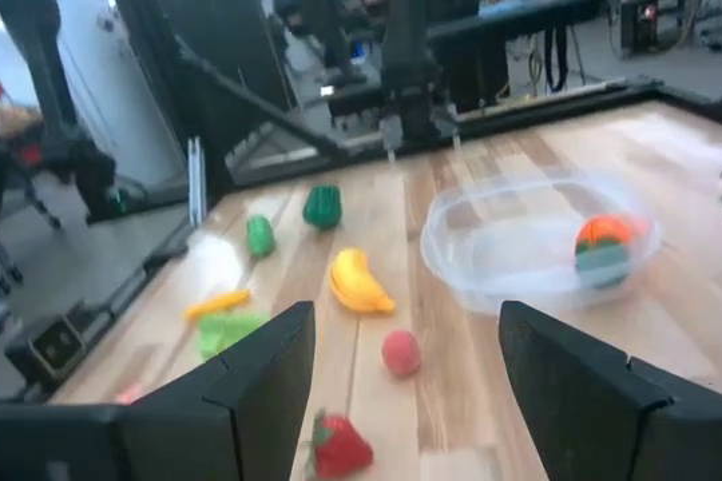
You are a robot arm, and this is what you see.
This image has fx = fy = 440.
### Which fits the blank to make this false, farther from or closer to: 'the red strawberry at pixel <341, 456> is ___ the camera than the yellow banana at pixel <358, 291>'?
farther from

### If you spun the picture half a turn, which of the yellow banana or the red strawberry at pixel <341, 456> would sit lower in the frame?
the yellow banana

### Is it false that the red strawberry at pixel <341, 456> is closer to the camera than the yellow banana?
no

